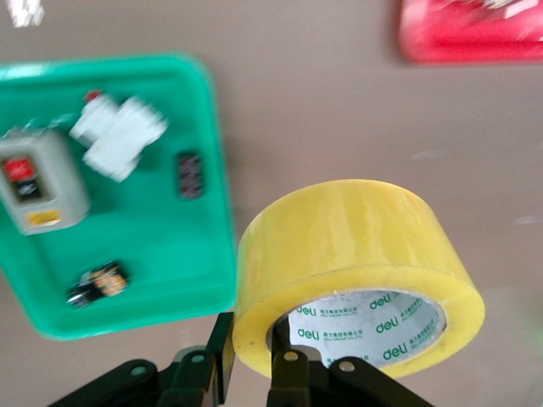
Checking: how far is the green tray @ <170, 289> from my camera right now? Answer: 18.3 in
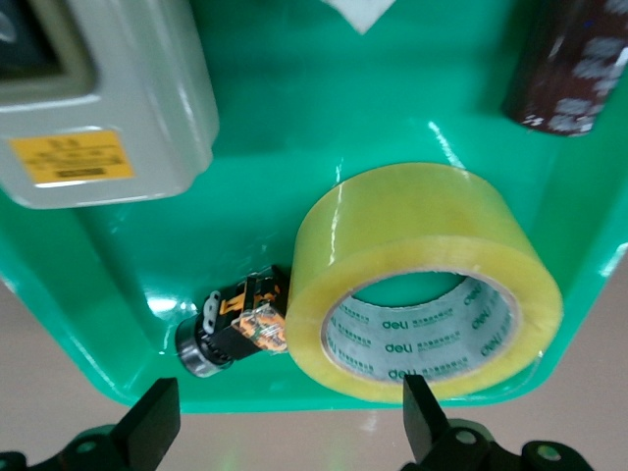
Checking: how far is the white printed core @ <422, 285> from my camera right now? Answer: 8.2 in
